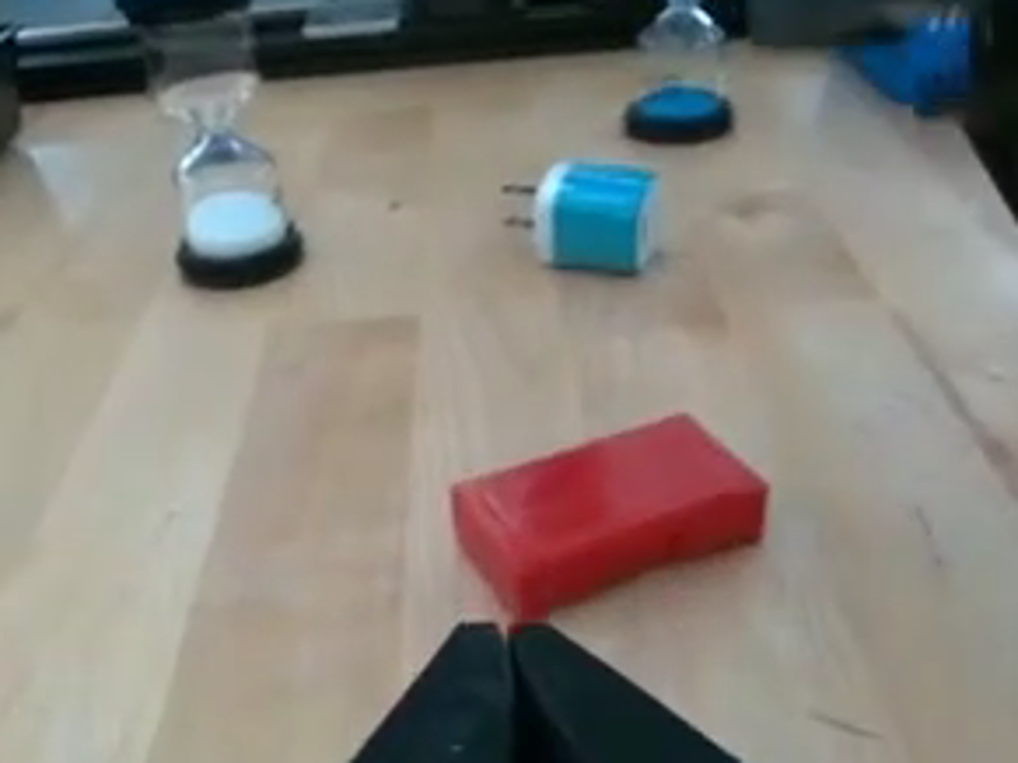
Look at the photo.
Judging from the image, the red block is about 64 millimetres long.
